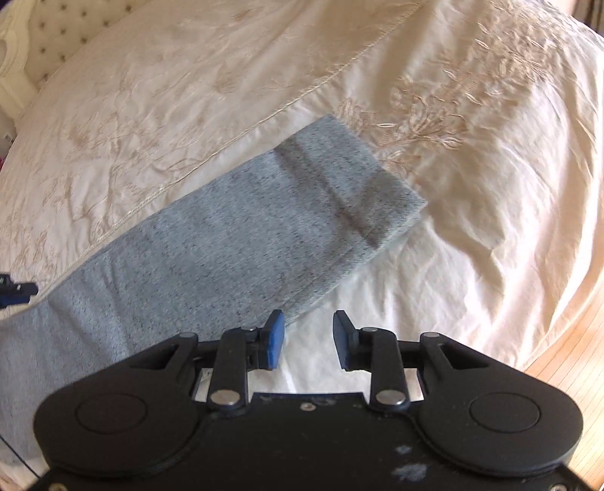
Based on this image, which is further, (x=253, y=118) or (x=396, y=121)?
(x=253, y=118)

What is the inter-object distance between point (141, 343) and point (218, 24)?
671 mm

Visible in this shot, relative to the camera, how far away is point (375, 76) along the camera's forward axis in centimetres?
27.6

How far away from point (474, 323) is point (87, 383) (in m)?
0.24

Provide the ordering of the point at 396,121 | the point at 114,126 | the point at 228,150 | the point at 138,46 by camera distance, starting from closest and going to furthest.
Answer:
the point at 396,121 → the point at 228,150 → the point at 114,126 → the point at 138,46

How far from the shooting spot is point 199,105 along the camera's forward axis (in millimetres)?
358

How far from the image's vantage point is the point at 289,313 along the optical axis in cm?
20.8

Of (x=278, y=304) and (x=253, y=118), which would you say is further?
(x=253, y=118)

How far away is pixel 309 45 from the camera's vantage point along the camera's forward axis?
35.9 cm

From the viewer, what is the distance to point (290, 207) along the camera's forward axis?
0.24 metres

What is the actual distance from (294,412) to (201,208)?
232mm

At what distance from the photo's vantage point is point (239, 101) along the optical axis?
34.2 cm

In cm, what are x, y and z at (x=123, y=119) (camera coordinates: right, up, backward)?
(-32.8, 23.0, -37.7)

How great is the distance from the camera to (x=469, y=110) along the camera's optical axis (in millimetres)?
220

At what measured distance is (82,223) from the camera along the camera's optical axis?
30.0 cm

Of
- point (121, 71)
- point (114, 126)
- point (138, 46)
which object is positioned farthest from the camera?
point (138, 46)

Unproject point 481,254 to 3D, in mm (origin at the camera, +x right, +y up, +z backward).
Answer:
(142, -4, -202)

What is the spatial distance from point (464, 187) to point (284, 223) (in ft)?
0.53

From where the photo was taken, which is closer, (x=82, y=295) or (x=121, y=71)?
(x=82, y=295)

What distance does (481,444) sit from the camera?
0.04 m

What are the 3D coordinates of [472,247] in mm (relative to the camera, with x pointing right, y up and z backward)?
(134, 2, -206)

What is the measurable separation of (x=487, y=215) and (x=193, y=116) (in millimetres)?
387

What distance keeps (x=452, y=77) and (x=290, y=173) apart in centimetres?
20.3
